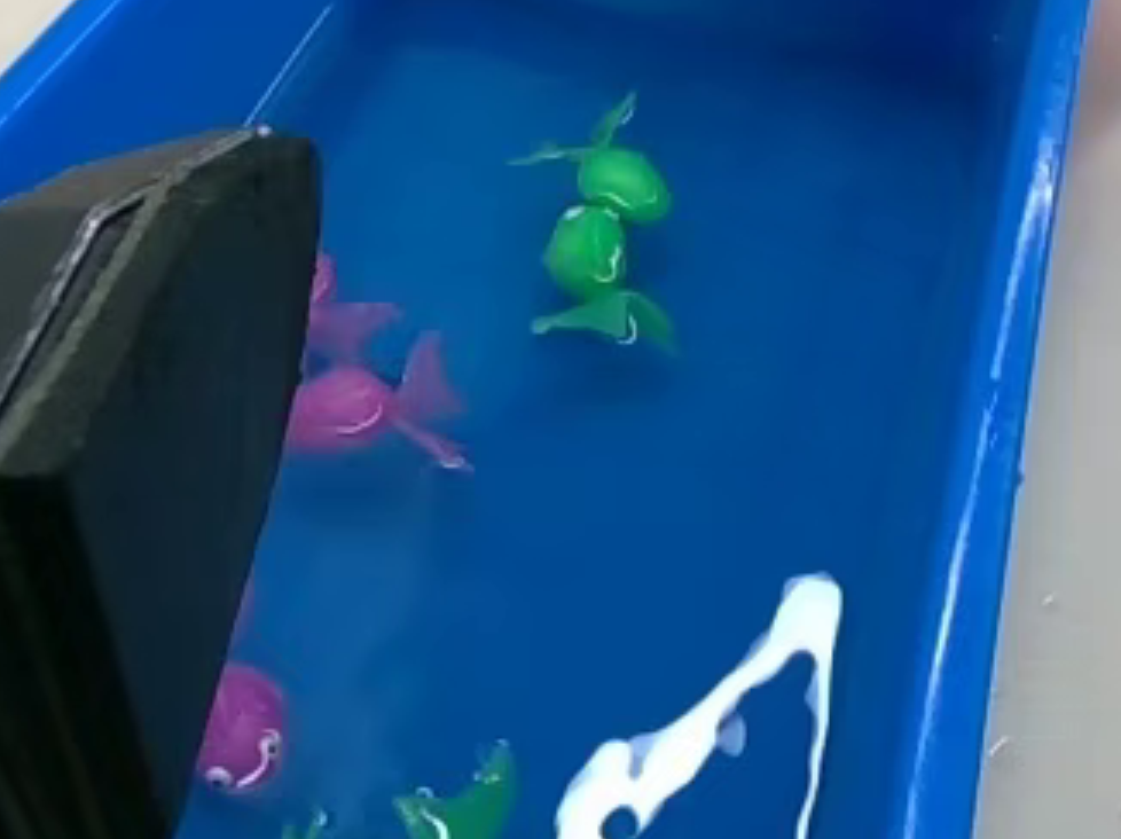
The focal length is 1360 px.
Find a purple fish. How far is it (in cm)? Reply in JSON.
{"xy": [238, 754], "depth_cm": 22.4}
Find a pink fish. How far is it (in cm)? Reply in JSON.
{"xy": [338, 410], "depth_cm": 27.2}
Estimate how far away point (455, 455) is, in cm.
26.8
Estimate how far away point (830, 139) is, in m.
0.337
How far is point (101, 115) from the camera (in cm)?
26.2
